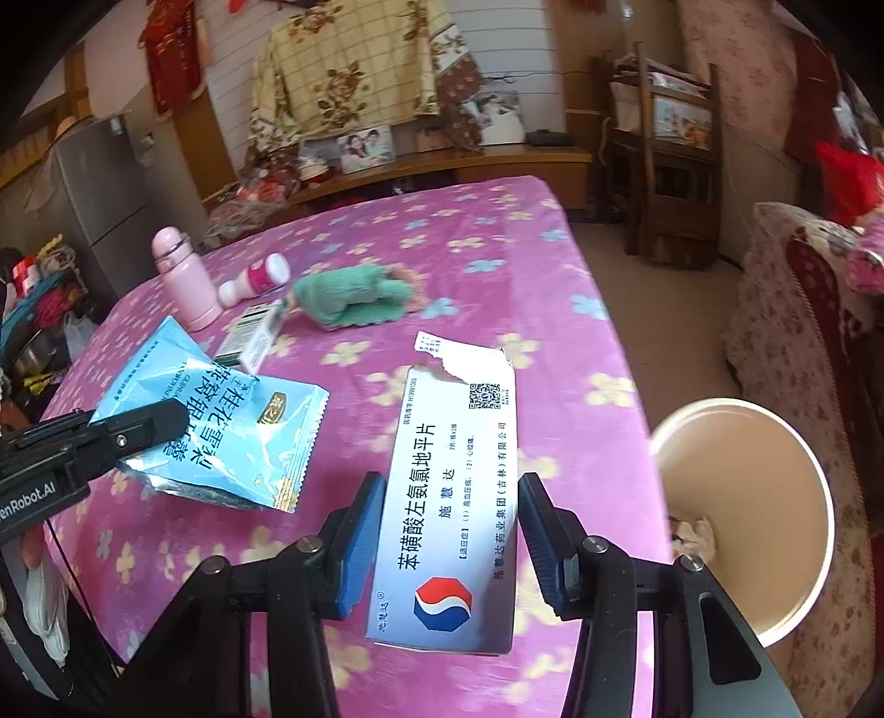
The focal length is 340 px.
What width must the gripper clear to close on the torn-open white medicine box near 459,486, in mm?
44

